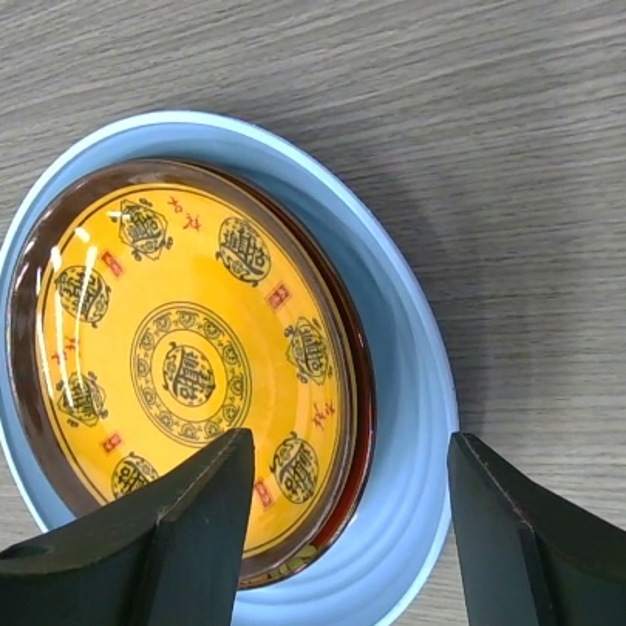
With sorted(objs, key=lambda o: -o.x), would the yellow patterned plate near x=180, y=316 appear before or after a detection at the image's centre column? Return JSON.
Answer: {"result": "after"}
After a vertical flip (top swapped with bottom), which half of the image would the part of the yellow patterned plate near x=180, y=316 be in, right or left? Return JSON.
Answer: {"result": "left"}
